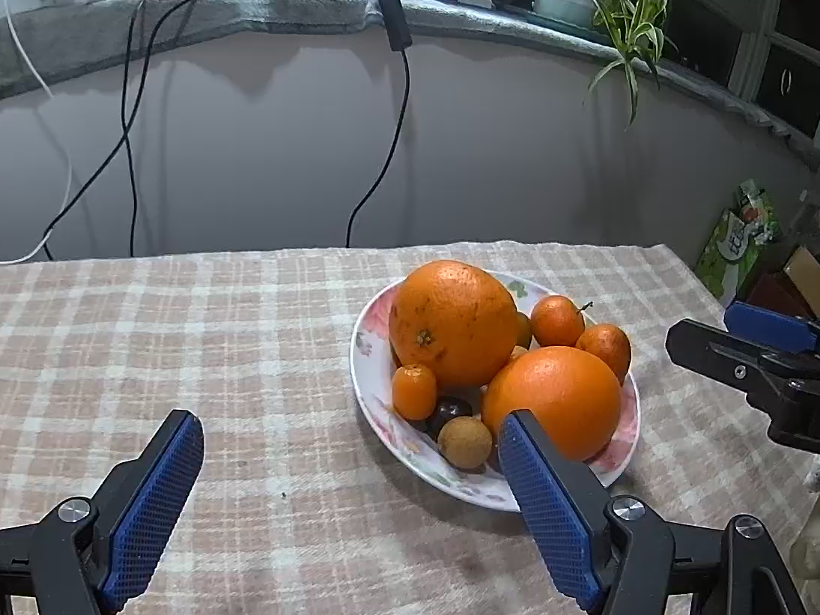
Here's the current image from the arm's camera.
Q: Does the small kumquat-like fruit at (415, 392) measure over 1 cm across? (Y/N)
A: Y
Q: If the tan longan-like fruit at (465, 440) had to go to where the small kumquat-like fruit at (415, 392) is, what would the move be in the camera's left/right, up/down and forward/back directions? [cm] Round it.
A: 2 left, 2 up and 2 forward
